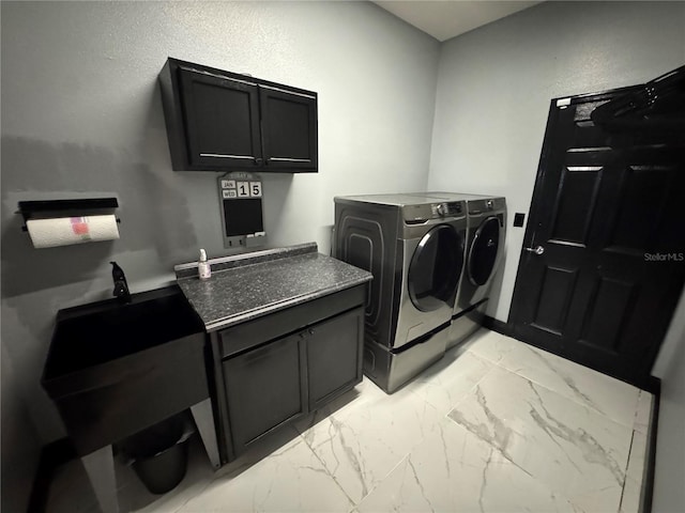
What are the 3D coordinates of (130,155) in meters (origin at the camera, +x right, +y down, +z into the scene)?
(-1.05, -0.50, 1.33)

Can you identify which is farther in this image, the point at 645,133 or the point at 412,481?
the point at 645,133

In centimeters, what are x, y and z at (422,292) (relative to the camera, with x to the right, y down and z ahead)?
(60, 27, 203)

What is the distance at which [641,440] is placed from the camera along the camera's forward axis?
159 cm

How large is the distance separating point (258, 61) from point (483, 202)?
1820 mm

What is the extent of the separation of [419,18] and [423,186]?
4.66ft

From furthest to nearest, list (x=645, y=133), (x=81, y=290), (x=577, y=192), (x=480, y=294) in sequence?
(x=480, y=294) > (x=577, y=192) > (x=645, y=133) > (x=81, y=290)

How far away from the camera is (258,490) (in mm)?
1340

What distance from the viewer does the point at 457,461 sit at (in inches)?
58.6

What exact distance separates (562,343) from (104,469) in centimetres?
308

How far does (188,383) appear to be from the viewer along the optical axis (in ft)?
3.79

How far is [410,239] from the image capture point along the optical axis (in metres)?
1.58

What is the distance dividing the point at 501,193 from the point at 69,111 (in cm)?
292

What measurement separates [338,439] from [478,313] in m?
1.77

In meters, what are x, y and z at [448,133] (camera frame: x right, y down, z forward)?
(1.07, -1.24, 2.72)

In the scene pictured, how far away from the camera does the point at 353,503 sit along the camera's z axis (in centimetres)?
129

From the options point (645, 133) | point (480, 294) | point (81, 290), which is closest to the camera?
point (81, 290)

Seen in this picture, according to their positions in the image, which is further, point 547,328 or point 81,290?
point 547,328

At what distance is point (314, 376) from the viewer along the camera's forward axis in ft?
5.05

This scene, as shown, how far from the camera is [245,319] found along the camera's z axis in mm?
1168

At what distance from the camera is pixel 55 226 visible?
1117mm

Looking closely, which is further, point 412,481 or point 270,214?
point 270,214

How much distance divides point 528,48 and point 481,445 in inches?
113
